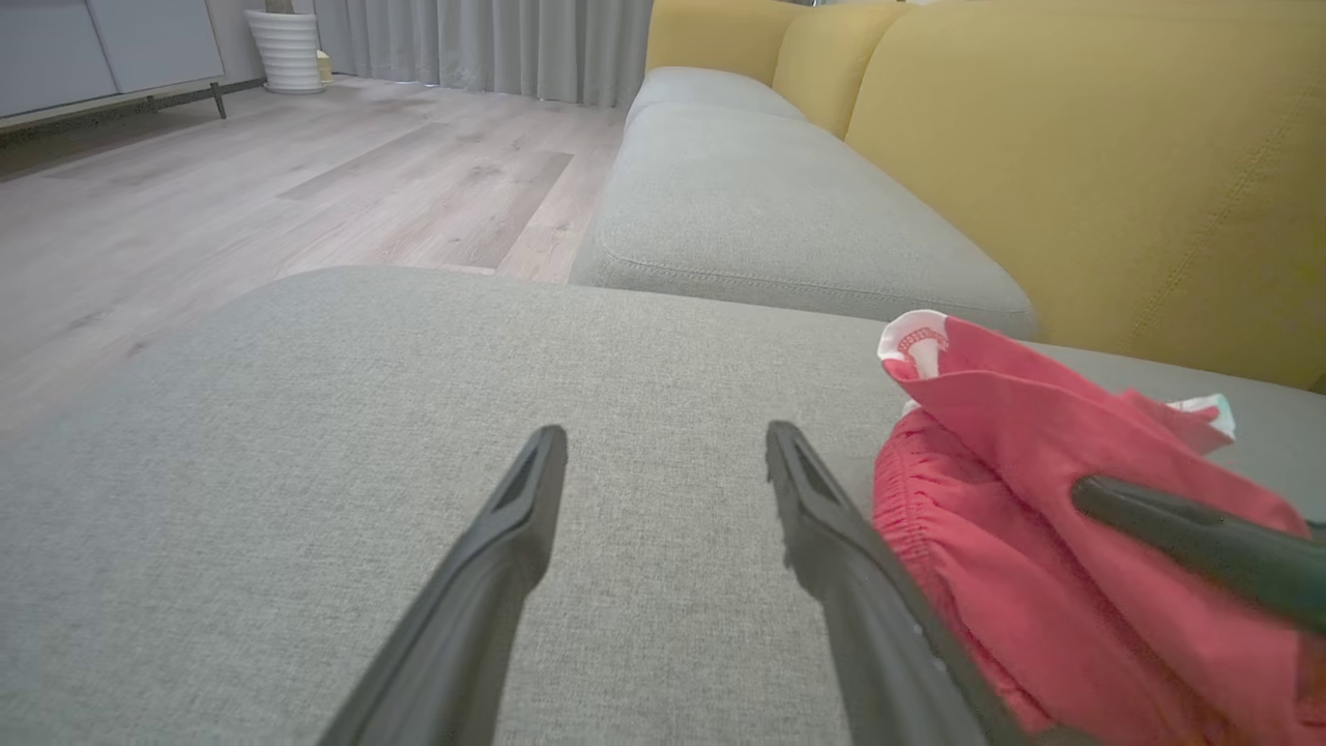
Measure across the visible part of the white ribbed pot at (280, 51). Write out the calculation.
Real size ≈ 27.8 cm
Edge pixels: (260, 53), (317, 48)
Apparent size = √((317 - 260)² + (53 - 48)²) = 57 px
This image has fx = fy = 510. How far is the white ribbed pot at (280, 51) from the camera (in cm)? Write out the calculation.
Depth = focal length × real size / apparent size = 510 × 27.8 / 57 = 248.7 cm
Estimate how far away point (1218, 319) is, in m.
0.506
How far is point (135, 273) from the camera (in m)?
1.026
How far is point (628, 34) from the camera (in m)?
3.121
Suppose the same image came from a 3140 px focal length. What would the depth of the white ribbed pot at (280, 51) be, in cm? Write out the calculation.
Depth = focal length × real size / apparent size = 3140 × 27.8 / 57 = 1531.4 cm
